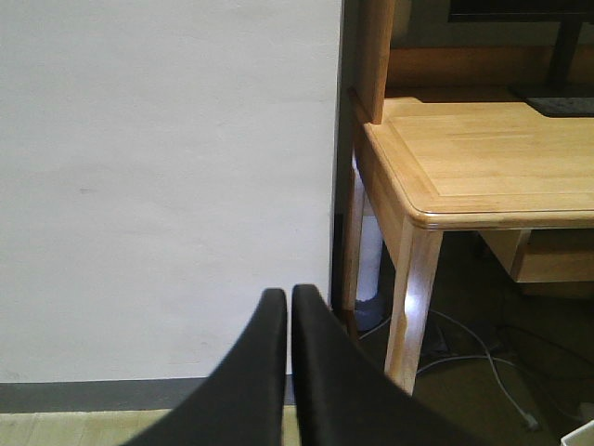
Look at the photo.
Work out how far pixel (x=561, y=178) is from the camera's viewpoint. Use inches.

24.2 inches

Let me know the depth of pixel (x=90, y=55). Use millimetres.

726 millimetres

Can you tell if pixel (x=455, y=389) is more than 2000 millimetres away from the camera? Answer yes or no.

no

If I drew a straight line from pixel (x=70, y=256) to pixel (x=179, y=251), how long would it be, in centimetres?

21.5 centimetres

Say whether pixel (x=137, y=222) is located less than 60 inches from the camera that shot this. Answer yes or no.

yes

